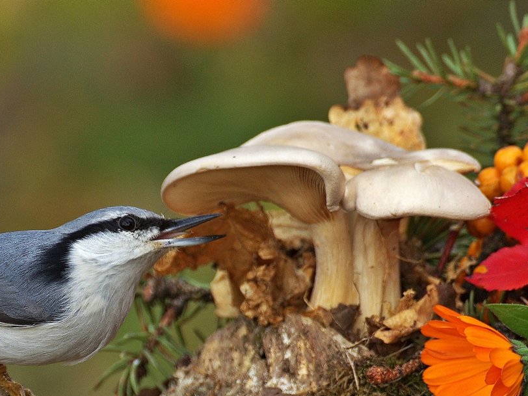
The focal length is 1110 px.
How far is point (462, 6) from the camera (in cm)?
45.9
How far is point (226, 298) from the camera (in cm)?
37.3
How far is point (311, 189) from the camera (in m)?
0.335
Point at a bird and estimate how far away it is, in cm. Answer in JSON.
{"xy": [16, 290], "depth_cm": 33.9}
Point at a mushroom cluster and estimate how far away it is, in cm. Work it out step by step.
Location: (337, 201)
Endpoints: (171, 172), (487, 212)
Apparent size = sqrt((487 - 171)**2 + (212 - 172)**2) = 319 px
Physical size ~ 9.9 cm
Depth = focal length * physical size / apparent size = 1110 * 9.9 / 319 = 34.4 cm
